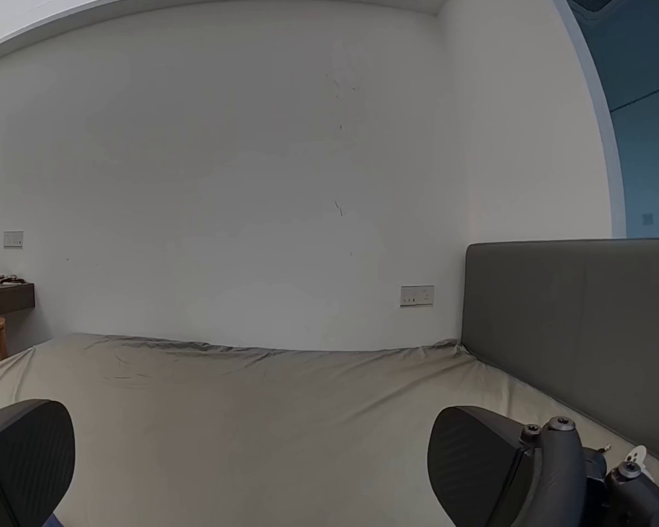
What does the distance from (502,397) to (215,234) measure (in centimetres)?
131.9

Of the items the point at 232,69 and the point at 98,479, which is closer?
the point at 98,479

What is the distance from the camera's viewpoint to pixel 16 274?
1.146 m

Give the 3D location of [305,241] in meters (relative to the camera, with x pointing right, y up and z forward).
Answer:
(-0.105, 0.100, 1.407)

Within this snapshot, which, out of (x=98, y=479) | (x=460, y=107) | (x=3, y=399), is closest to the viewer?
(x=98, y=479)

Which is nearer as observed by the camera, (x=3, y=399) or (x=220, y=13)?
(x=3, y=399)

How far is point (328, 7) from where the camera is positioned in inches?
54.47

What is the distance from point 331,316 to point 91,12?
7.261 feet

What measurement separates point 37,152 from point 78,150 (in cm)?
32.5

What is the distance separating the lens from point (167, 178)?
1.289 meters

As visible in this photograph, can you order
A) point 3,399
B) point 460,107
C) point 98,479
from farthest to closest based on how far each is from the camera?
point 460,107
point 3,399
point 98,479

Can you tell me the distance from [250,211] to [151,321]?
2.333 feet

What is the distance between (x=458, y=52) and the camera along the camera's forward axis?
4.571 ft

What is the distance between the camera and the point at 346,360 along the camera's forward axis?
1.319 metres

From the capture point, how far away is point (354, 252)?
4.740 ft

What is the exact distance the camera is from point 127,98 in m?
1.228

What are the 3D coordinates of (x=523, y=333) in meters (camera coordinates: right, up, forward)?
(0.739, -0.260, 1.042)

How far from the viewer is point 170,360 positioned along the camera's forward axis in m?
1.114

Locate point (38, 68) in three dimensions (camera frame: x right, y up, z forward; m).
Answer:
(-1.736, 1.251, 1.089)

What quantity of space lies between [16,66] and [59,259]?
1.486m

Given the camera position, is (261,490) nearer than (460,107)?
Yes

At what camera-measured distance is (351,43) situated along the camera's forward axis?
141.0cm

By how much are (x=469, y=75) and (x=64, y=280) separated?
7.747ft
